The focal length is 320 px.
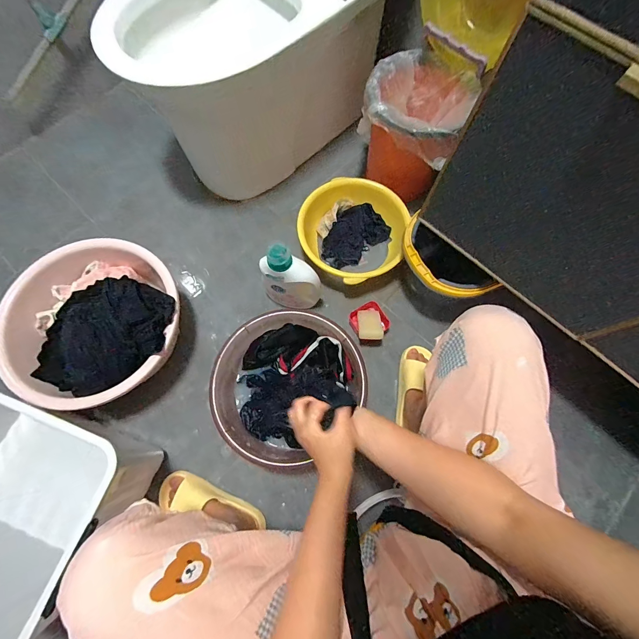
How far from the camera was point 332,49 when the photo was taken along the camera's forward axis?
794mm

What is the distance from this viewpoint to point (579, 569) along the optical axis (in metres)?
0.264

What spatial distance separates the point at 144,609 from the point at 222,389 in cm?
43.3

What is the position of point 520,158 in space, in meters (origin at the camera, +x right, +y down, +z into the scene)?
(0.303, -0.241, 0.478)

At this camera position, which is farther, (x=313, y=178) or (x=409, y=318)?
(x=313, y=178)

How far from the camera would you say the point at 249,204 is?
0.949 metres

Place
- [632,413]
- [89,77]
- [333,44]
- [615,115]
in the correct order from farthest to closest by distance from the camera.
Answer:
[89,77]
[333,44]
[632,413]
[615,115]

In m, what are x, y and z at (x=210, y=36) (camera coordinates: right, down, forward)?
(-0.227, -0.590, 0.663)

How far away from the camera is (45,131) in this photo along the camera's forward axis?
3.247ft

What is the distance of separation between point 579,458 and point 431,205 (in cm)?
67.3

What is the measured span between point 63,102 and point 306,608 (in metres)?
1.401

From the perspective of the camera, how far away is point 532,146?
447mm

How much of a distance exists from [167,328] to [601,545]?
72.7 centimetres

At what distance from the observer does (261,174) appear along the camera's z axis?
3.051 feet

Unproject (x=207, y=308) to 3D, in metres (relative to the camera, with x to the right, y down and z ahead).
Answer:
(-0.307, -0.030, 0.870)

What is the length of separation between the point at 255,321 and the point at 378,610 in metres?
0.550

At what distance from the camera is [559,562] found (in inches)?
10.98

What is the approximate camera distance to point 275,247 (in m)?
0.649

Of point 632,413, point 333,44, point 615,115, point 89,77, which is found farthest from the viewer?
point 89,77

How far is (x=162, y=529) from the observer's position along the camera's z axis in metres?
0.348

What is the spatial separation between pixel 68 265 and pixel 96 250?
70 millimetres

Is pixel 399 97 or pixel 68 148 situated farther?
pixel 68 148

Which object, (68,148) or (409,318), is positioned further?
(68,148)
